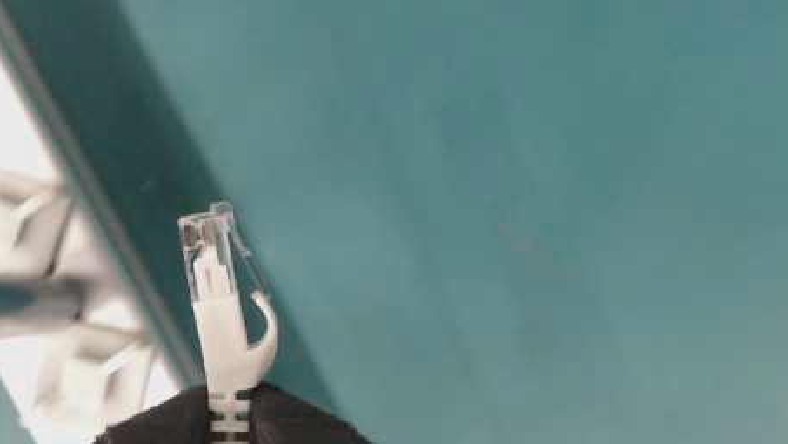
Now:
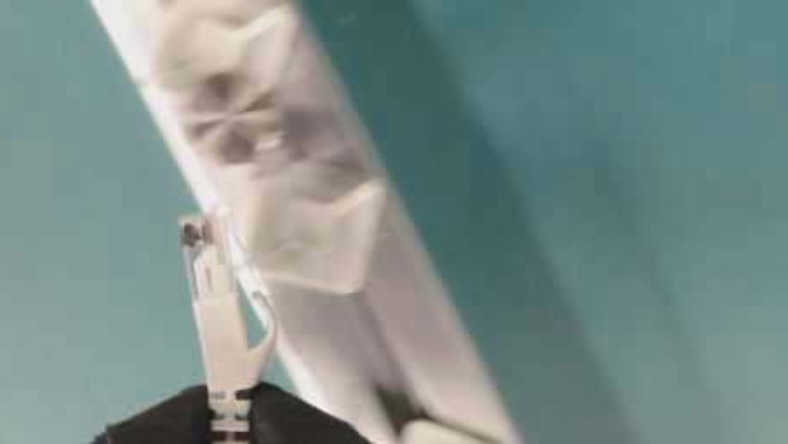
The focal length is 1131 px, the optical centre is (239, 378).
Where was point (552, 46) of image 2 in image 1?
[334, 209]
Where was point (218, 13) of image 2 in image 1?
[1, 190]
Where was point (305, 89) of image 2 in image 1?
[83, 257]
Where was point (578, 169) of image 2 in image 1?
[361, 322]
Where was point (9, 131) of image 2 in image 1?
out of view
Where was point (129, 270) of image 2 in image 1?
out of view
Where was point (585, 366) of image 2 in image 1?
out of view
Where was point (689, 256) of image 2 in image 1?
[465, 402]
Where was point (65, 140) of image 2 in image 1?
out of view
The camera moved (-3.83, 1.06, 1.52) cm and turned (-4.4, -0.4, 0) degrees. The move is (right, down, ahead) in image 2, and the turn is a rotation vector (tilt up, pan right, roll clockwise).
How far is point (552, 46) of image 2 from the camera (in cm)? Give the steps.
Same point in image 1: (334, 209)
Lens distortion: small
Corrected for the turn = (334, 209) rotated by (4.4, 0.4, 0) degrees = (343, 119)
Shift in x = 343 - 552 = -209 px
Pixels from centre = 343 - 239 = 104 px
Depth = (focal length · move right - pixels from centre · move ahead) / shift = (1131 · (-3.83) - 104 · 1.52) / (-209) = (-4331.73 - 158.08) / (-209) = -4489.81 / (-209) = 21.5 cm
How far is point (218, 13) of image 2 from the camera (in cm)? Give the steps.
Same point in image 1: (1, 190)
Lens distortion: small
Corrected for the turn = (1, 190) rotated by (4.4, 0.4, 0) degrees = (6, 100)
Shift in x = 6 - 218 = -212 px
Pixels from centre = 6 - 239 = -233 px
Depth = (focal length · move right - pixels from centre · move ahead) / shift = (1131 · (-3.83) - (-233) · 1.52) / (-212) = (-4331.73 - (-354.16)) / (-212) = -3977.57 / (-212) = 18.8 cm
